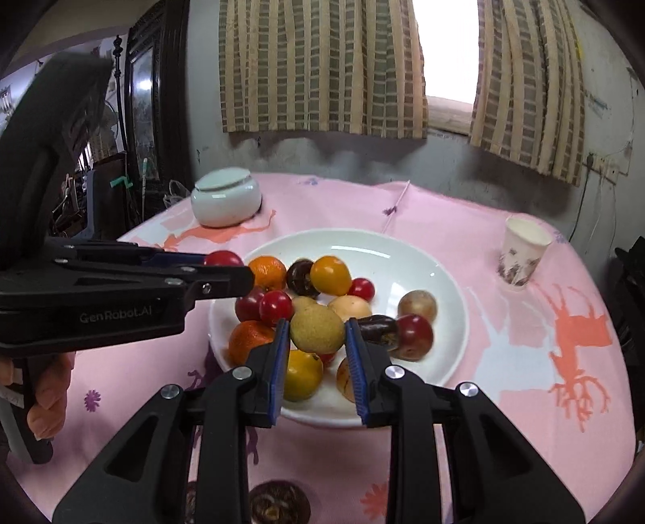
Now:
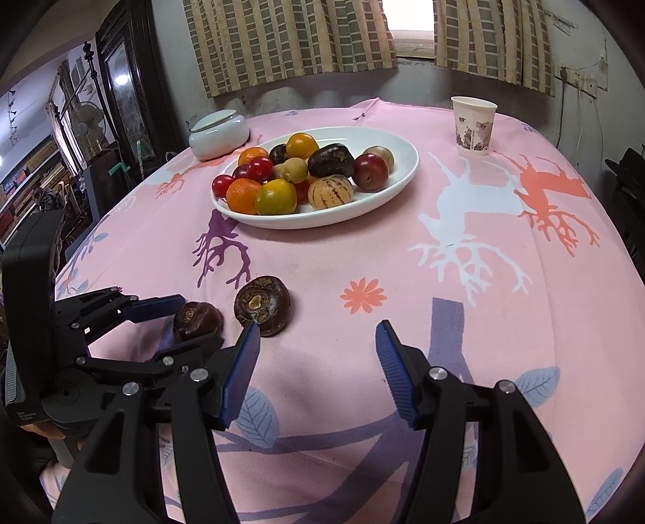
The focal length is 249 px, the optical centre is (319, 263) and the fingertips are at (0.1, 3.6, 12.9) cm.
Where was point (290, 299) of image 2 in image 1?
[309, 508]
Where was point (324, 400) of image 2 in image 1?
out of view
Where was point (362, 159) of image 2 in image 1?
[407, 325]
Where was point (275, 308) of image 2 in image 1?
[294, 519]
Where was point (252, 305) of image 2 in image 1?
[269, 515]
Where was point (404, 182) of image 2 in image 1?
[453, 363]
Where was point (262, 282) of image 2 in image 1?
[279, 493]
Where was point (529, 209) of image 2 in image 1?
[559, 379]
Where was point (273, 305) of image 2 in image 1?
[292, 517]
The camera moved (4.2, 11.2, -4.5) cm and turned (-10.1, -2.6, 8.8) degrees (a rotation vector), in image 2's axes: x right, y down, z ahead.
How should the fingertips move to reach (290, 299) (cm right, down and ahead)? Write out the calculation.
In image 1: (309, 508)
Lens distortion: too large to triangulate
Depth ~ 17.1 cm
Right of the camera = (x - centre x) * depth / focal length = (290 - 319) * 17.1 / 249 = -2.0 cm
Down from the camera = (y - centre y) * depth / focal length = (299 - 263) * 17.1 / 249 = 2.5 cm
Offset = (right, down, depth) - fingertips = (-2.0, 2.5, 17.1) - (0.1, 3.6, 12.9) = (-2.1, -1.1, 4.2) cm
Would closing now pinch that exact spot? no
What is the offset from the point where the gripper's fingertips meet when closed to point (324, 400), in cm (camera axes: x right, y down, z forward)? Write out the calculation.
In image 1: out of view, so can't triangulate
Depth ~ 13.0 cm
Right of the camera ~ 0.3 cm
Down from the camera ~ 8.0 cm
Offset = (right, down, depth) - fingertips = (0.3, 8.0, 13.0) - (0.1, 3.6, 12.9) = (0.2, 4.4, 0.1) cm
Would closing now pinch that exact spot? no
